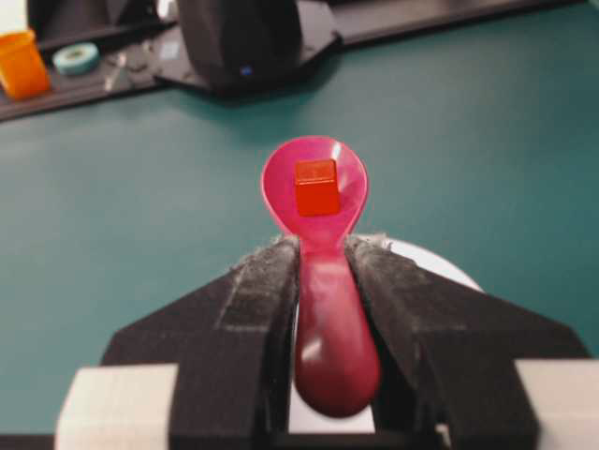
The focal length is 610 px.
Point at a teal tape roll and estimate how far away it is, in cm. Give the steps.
Location: (73, 60)
Opposite edges: (53, 64), (98, 55)
Size in the image = sqrt((98 - 53)**2 + (64 - 55)**2) = 46 px
Actual size ~ 5.2 cm
Distance = focal length * actual size / size in the image = 610 * 5.2 / 46 = 69.0 cm
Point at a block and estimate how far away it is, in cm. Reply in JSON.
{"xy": [316, 189], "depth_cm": 18.4}
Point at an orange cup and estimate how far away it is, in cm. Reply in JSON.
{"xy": [23, 75], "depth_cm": 66.7}
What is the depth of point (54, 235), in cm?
48.2
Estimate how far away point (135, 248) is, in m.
0.456
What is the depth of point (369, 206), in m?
0.453
